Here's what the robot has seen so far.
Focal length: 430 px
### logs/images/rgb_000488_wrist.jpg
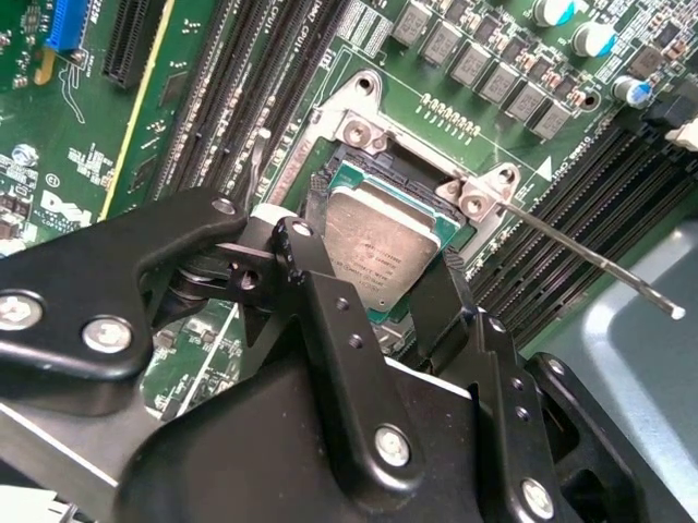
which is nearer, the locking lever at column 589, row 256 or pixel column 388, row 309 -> I'd say the locking lever at column 589, row 256.
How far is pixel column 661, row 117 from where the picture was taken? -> Looks like 115 mm.
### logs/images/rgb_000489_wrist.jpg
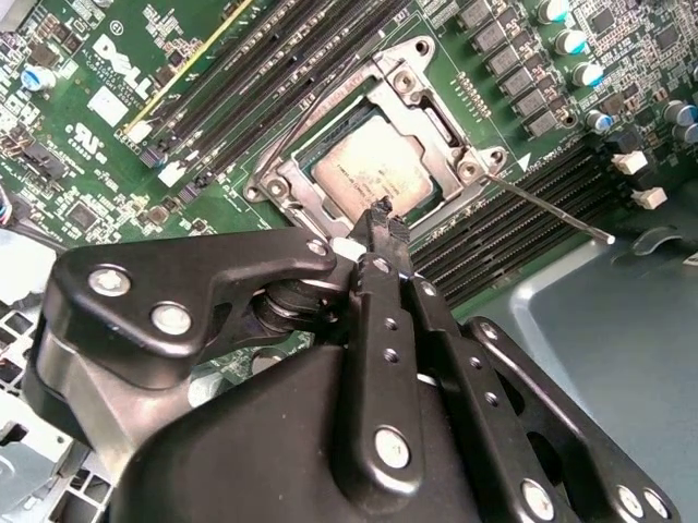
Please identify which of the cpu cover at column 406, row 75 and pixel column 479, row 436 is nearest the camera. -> Pixel column 479, row 436, by the look of it.
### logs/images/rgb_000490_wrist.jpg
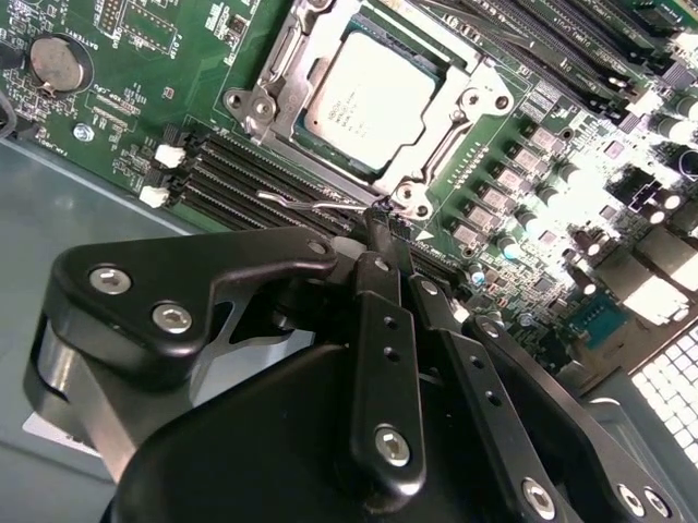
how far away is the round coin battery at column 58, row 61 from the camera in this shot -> Estimated at 169 mm.
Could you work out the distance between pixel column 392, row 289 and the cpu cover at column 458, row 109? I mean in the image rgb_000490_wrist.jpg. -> Close to 96 mm.
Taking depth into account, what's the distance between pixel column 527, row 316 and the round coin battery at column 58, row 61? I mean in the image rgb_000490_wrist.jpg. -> My estimate is 240 mm.
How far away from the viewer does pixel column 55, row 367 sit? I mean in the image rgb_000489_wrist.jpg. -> 73 mm, roughly.
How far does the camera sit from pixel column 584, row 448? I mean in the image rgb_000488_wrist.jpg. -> The depth is 97 mm.
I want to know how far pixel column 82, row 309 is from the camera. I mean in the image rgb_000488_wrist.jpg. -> Its depth is about 64 mm.
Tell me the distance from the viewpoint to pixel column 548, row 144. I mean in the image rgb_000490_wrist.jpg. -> The depth is 176 mm.
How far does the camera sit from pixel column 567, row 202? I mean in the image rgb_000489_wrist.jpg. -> Pixel column 567, row 202 sits about 194 mm away.
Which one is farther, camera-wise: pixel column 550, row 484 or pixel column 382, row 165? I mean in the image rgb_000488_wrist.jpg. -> Pixel column 382, row 165 is the farther one.
